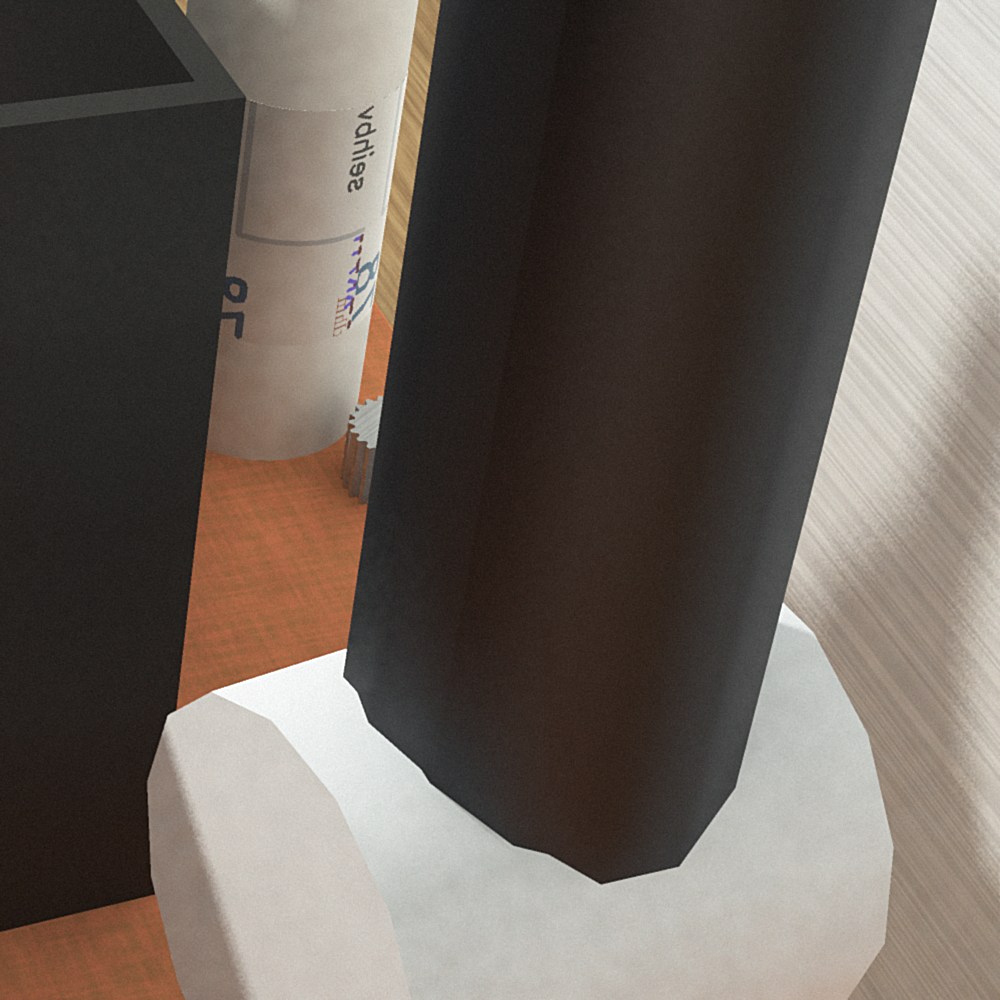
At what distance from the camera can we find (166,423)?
2.062 feet

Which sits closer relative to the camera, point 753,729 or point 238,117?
point 753,729

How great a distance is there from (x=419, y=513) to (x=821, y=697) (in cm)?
10.1

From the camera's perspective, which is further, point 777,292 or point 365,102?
point 365,102

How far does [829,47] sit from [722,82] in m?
0.016

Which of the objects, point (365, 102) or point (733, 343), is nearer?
point (733, 343)

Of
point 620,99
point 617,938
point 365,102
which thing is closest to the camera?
point 620,99

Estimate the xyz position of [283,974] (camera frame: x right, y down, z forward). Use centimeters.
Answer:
(-3.9, 8.5, 54.2)

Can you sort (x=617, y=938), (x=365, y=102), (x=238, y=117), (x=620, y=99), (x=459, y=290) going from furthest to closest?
(x=365, y=102) > (x=238, y=117) > (x=617, y=938) > (x=459, y=290) > (x=620, y=99)

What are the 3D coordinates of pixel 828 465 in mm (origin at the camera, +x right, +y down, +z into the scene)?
(148, -16, 1375)

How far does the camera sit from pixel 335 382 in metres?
0.851

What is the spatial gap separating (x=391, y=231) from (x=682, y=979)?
1.702 metres

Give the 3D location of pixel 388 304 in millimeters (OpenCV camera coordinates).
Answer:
(-78, -137, 2138)

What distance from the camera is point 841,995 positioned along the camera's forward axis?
1.892ft

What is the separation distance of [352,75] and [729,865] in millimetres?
311

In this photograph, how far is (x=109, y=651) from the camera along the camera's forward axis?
2.173 feet

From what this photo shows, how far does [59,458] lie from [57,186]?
0.220ft

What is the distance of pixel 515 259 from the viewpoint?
452 millimetres

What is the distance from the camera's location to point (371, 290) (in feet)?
2.772

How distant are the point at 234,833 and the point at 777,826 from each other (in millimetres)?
97

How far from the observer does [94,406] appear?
617 millimetres

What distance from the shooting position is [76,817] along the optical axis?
0.691 meters

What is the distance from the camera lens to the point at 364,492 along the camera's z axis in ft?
2.771
